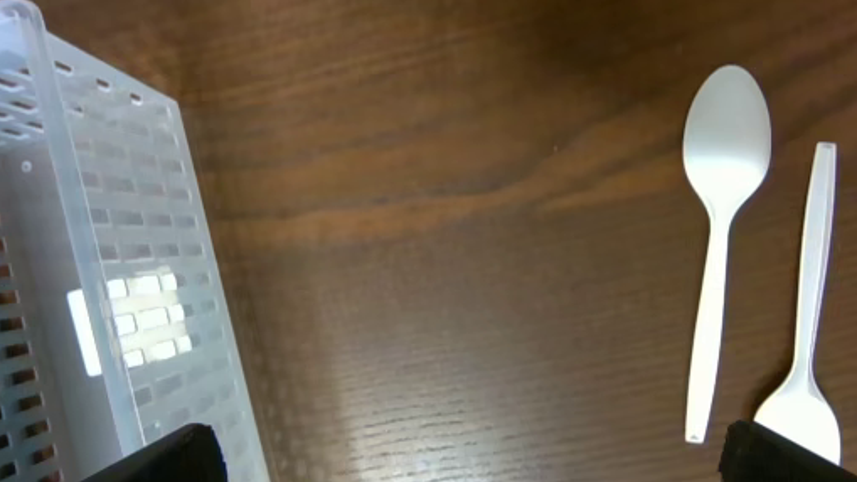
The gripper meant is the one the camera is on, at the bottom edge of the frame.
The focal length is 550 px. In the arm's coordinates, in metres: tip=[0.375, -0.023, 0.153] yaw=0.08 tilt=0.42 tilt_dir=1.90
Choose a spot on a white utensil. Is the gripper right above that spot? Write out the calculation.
White utensil: at (793, 413)
Going straight down, the gripper lands at: (501, 335)
Error right in the picture ≈ 0.129 m
Error up in the picture ≈ -0.031 m
Picture right, in the arm's axes = (cos(yaw), sin(yaw)) = (cos(0.08), sin(0.08)) = (0.997, 0.080)
Picture up, in the arm's axes = (-sin(yaw), cos(yaw)) = (-0.080, 0.997)
Move = error right * picture right + error up * picture up = 0.129 * (0.997, 0.080) + (-0.031) * (-0.080, 0.997) = (0.131, -0.021) m
Target = tip + move = (0.375, -0.023) + (0.131, -0.021) = (0.506, -0.044) m
Distance to move = sqrt(0.131^2 + (-0.021)^2) = 0.133 m
Lined up (within 0.02 m)? 0.133 >= 0.02, so no
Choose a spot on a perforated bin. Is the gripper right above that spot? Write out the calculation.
Perforated bin: at (101, 329)
Going straight down, the gripper lands at: (501, 335)
Error right in the picture ≈ -0.129 m
Error up in the picture ≈ 0.012 m
Picture right, in the arm's axes = (cos(yaw), sin(yaw)) = (cos(0.08), sin(0.08)) = (0.997, 0.080)
Picture up, in the arm's axes = (-sin(yaw), cos(yaw)) = (-0.080, 0.997)
Move = error right * picture right + error up * picture up = -0.129 * (0.997, 0.080) + 0.012 * (-0.080, 0.997) = (-0.130, 0.002) m
Target = tip + move = (0.375, -0.023) + (-0.130, 0.002) = (0.245, -0.021) m
Distance to move = sqrt((-0.130)^2 + 0.002^2) = 0.130 m
Lined up (within 0.02 m)? 0.130 >= 0.02, so no
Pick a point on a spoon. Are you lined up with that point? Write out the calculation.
Spoon: at (726, 132)
Going straight down, the gripper lands at: (501, 335)
Error right in the picture ≈ 0.099 m
Error up in the picture ≈ 0.092 m
Picture right, in the arm's axes = (cos(yaw), sin(yaw)) = (cos(0.08), sin(0.08)) = (0.997, 0.080)
Picture up, in the arm's axes = (-sin(yaw), cos(yaw)) = (-0.080, 0.997)
Move = error right * picture right + error up * picture up = 0.099 * (0.997, 0.080) + 0.092 * (-0.080, 0.997) = (0.091, 0.100) m
Target = tip + move = (0.375, -0.023) + (0.091, 0.100) = (0.466, 0.077) m
Distance to move = sqrt(0.091^2 + 0.100^2) = 0.135 m
Lined up (within 0.02 m)? 0.135 >= 0.02, so no
